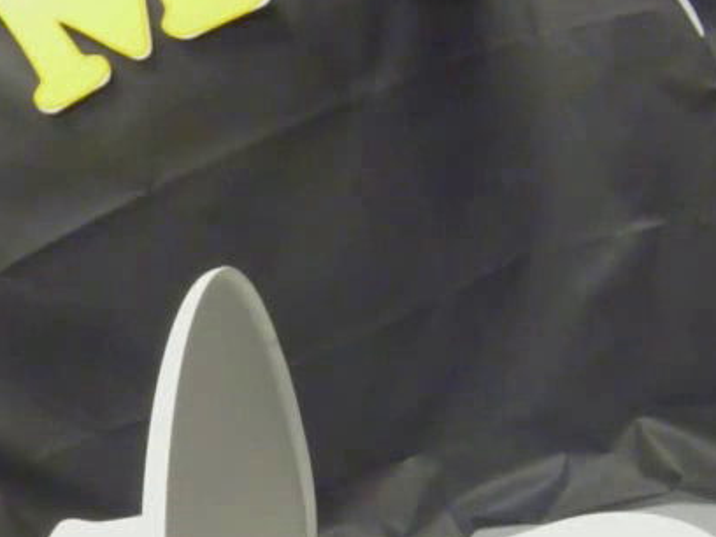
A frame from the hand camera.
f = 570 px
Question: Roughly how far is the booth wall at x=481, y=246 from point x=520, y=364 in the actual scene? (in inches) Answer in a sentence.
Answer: The distance separating the booth wall at x=481, y=246 and point x=520, y=364 is roughly 11.3 inches.

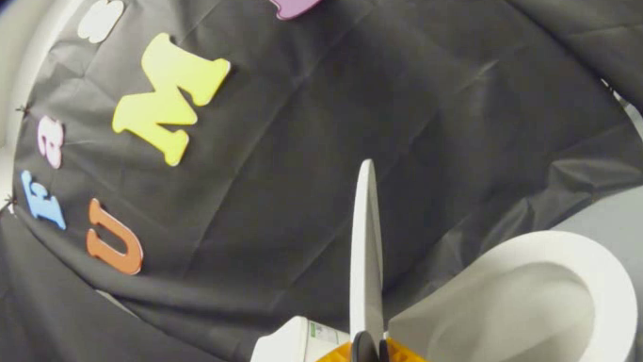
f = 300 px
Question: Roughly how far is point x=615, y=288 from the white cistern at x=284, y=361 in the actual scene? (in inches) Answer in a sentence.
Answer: The distance separating point x=615, y=288 and the white cistern at x=284, y=361 is roughly 21.9 inches.

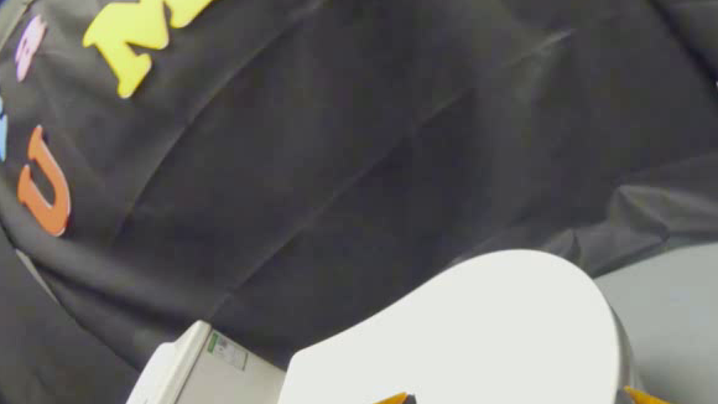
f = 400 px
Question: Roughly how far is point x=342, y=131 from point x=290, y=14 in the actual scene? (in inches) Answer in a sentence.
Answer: The distance separating point x=342, y=131 and point x=290, y=14 is roughly 13.9 inches.

